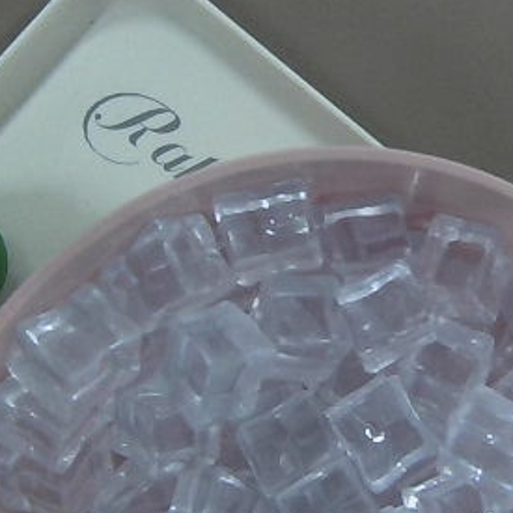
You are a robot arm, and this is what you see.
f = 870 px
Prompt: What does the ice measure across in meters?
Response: 0.020 meters

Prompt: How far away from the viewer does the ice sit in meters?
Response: 0.230 meters

